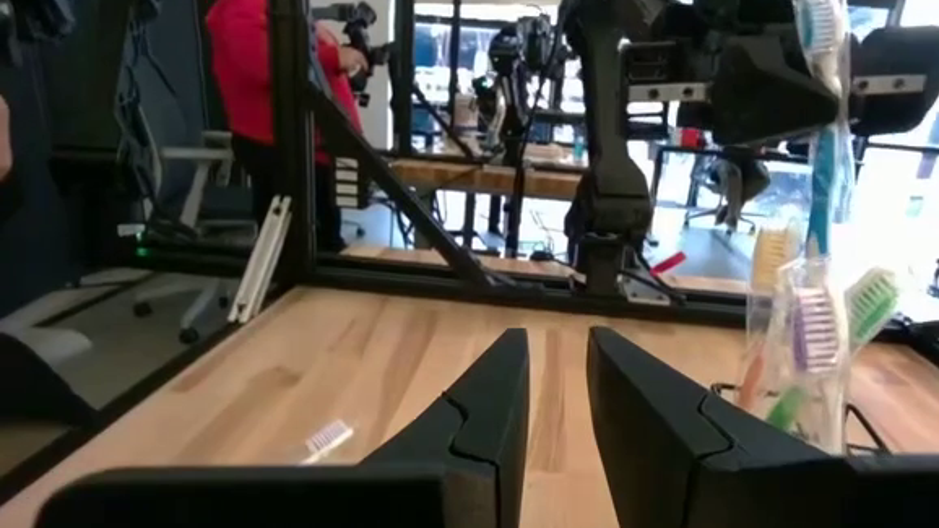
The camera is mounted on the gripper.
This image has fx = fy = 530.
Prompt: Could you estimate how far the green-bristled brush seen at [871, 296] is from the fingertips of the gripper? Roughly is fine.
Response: 0.14 m

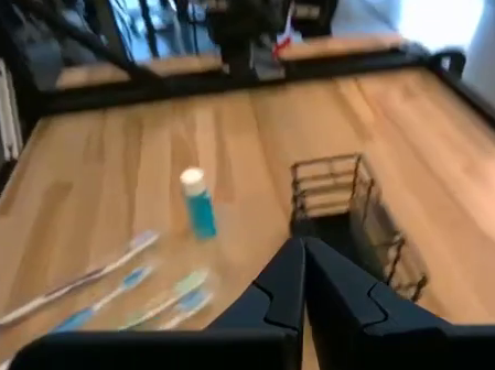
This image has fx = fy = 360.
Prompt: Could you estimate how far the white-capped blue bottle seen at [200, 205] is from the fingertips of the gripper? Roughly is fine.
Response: 0.29 m

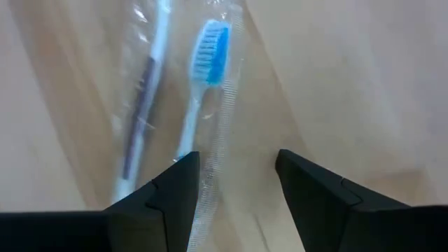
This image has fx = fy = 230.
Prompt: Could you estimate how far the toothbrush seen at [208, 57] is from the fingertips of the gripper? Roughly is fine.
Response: 0.05 m

